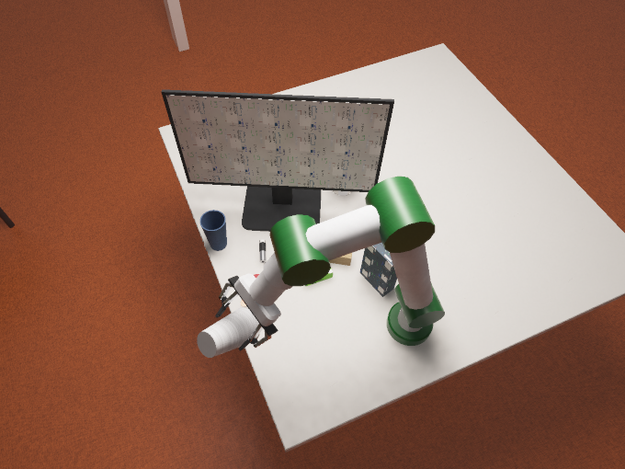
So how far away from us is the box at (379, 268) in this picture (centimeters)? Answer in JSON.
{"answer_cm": 121}
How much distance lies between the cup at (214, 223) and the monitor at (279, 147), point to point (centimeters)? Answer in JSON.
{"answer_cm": 28}
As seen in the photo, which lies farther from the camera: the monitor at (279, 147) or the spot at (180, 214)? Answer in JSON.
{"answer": "spot at (180, 214)"}
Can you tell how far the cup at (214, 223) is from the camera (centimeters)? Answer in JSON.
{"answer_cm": 132}
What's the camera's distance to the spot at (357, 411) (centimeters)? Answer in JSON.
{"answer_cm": 112}
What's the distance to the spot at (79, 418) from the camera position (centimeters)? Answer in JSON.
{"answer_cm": 181}
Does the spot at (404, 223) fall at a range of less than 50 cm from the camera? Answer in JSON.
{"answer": false}
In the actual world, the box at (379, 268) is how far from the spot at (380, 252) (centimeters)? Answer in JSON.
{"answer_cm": 6}
